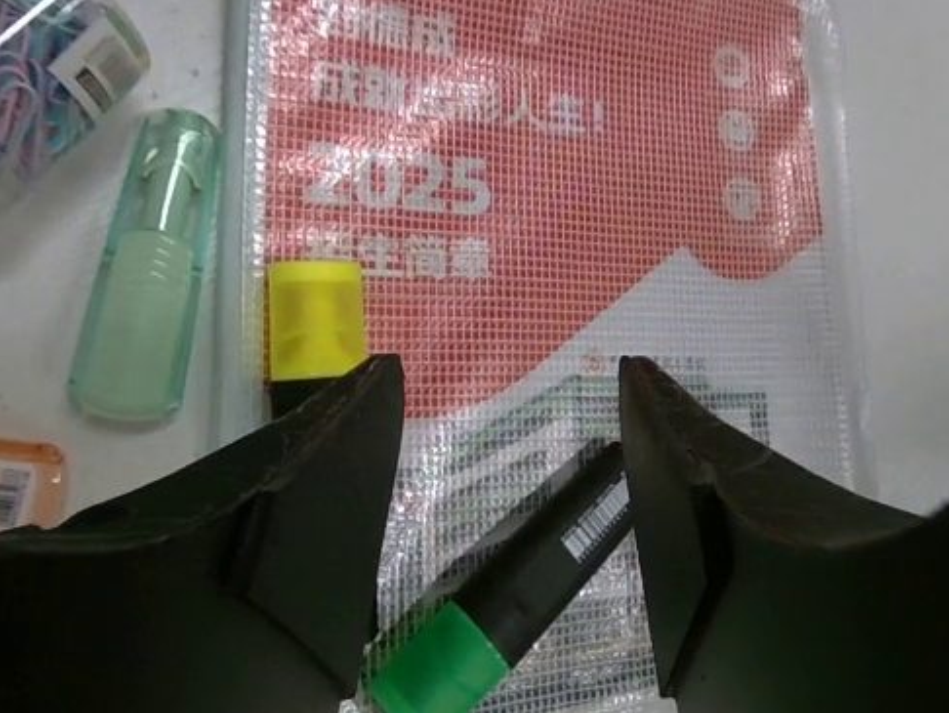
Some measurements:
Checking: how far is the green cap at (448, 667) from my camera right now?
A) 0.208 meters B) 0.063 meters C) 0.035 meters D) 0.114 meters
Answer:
A)
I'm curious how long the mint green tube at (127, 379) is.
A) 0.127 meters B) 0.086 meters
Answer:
B)
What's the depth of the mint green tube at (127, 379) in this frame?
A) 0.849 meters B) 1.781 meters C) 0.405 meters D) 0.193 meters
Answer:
D)
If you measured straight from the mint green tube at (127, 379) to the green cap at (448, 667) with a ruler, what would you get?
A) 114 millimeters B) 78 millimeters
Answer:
A)
